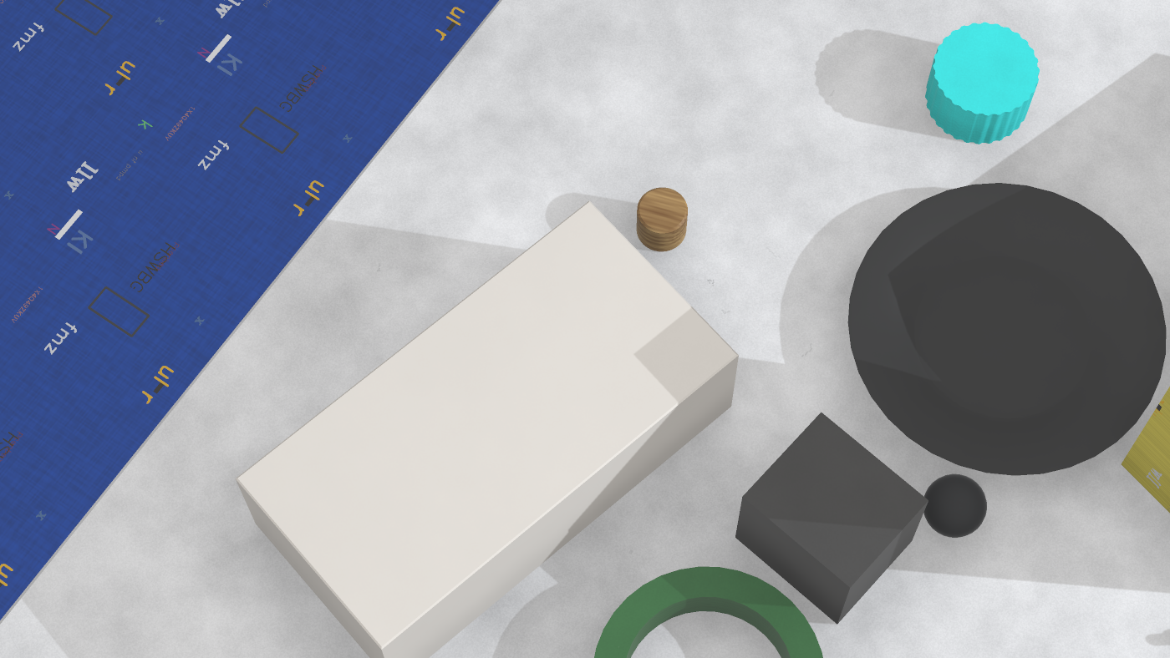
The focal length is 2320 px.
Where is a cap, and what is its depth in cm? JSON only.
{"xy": [982, 83], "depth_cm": 114.0}
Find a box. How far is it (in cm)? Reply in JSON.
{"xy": [491, 438], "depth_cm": 103.1}
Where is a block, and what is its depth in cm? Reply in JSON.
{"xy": [829, 517], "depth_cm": 102.4}
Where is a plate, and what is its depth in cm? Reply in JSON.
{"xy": [1007, 329], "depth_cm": 111.8}
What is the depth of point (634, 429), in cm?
103.3
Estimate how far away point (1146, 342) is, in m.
1.103
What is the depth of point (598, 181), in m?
1.155
